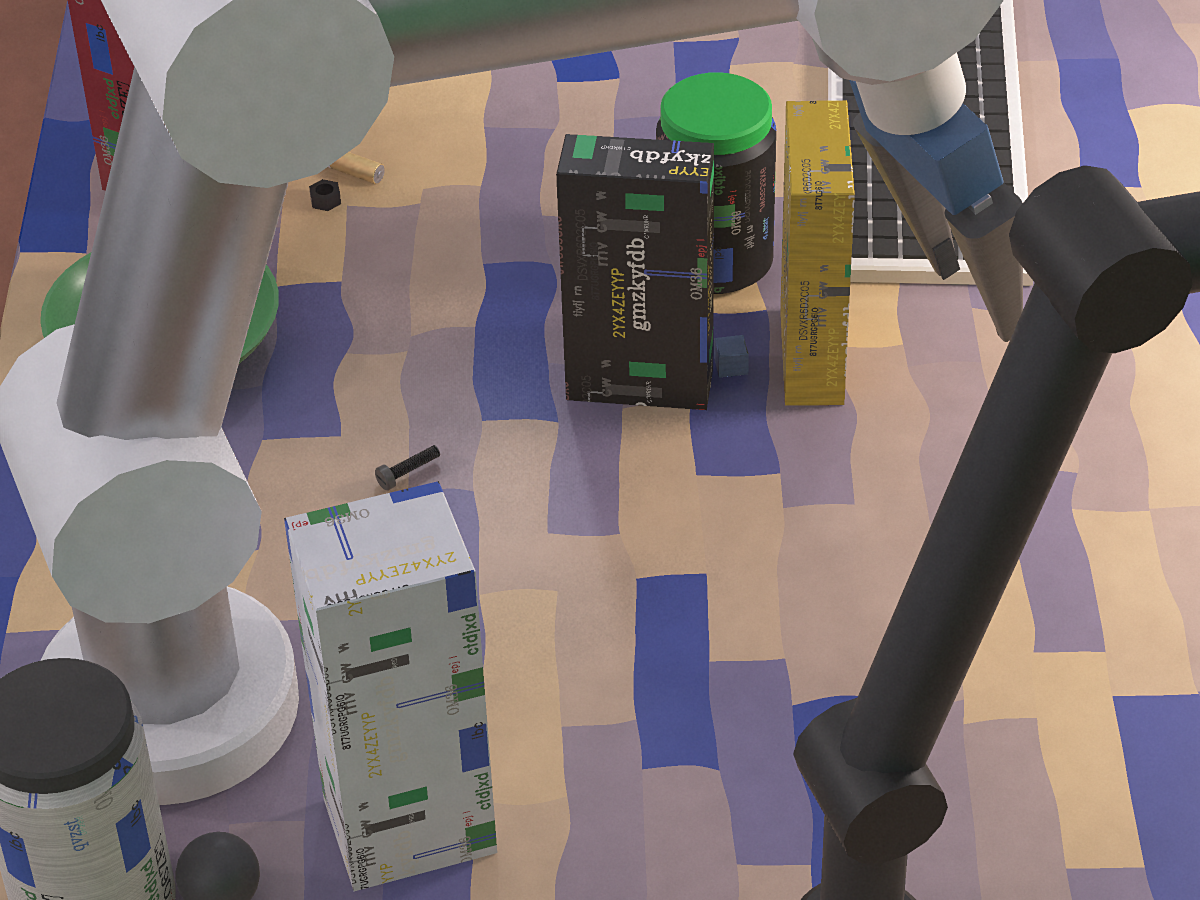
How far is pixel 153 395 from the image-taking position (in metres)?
1.362

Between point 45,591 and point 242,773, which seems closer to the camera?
point 242,773

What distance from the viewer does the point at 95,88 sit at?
1.836 meters

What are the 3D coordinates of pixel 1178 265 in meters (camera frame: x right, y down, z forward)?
(0.230, -0.073, 1.128)

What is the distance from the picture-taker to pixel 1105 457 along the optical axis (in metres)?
1.692

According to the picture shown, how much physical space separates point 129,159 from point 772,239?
1.958 ft

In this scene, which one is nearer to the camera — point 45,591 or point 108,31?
point 45,591

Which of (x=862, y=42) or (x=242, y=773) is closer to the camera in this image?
(x=862, y=42)

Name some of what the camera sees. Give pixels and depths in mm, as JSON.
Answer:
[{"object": "ball", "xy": [217, 868], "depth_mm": 1434}, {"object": "bolt", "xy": [404, 467], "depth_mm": 1685}]

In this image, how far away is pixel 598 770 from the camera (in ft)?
5.006

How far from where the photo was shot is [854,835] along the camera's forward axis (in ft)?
4.271

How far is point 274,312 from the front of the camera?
1.756 m

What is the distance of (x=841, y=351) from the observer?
1.699 metres

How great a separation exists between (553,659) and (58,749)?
33.1 centimetres

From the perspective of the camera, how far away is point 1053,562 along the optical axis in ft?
5.347

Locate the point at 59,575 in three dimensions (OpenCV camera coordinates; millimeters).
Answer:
(-263, 61, 1386)

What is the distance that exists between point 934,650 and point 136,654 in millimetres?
446

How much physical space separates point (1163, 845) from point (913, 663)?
0.952 feet
